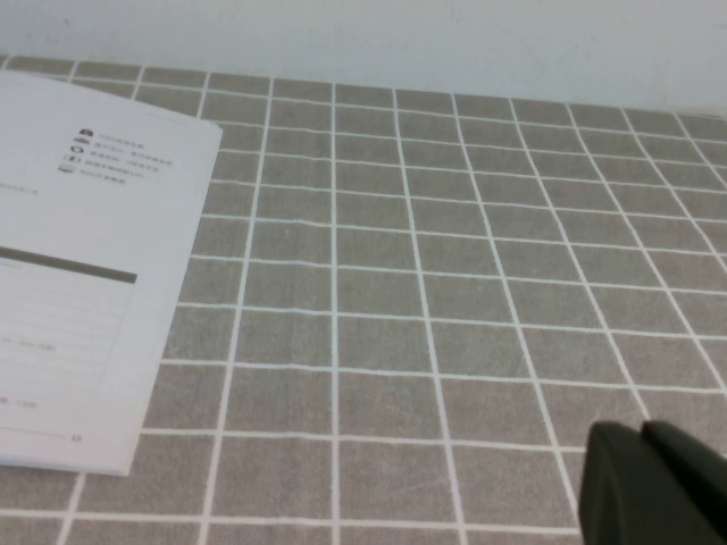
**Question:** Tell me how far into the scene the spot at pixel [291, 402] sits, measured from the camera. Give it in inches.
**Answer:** 12.1 in

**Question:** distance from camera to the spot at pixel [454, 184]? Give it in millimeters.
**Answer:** 460 mm

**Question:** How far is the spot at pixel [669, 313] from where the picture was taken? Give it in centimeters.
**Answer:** 39.4 cm

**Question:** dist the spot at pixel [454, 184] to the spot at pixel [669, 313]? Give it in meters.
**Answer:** 0.155 m

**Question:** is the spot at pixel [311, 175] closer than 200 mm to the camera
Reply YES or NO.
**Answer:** NO

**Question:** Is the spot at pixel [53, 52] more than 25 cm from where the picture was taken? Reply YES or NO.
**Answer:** YES

